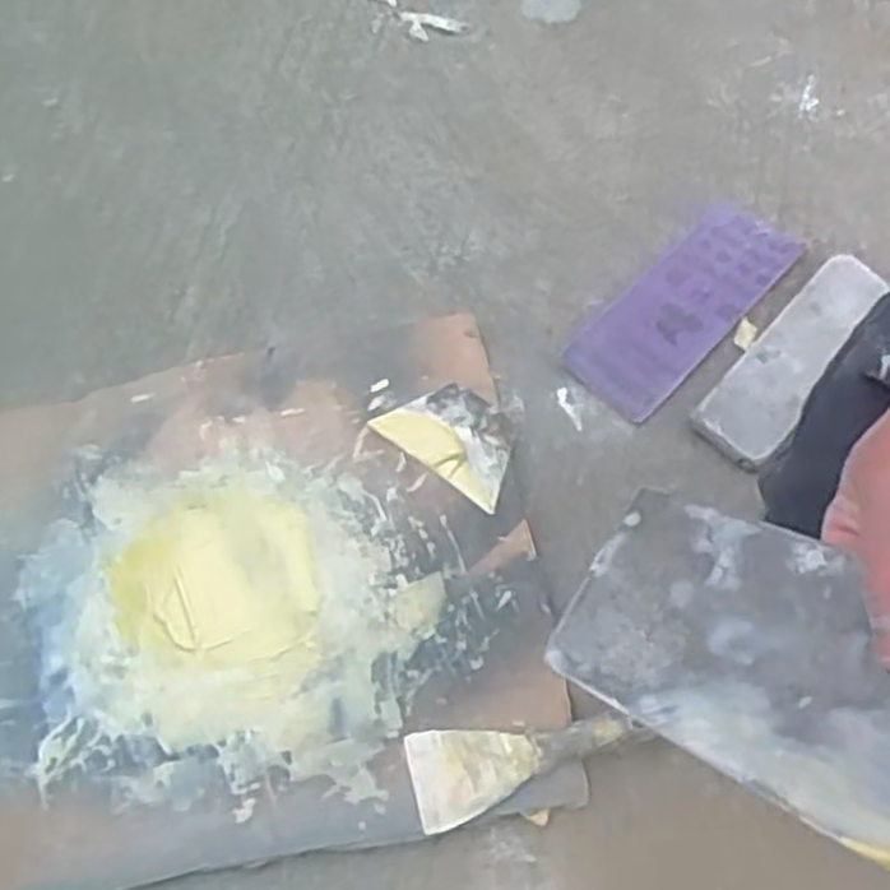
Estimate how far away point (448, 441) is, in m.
0.850
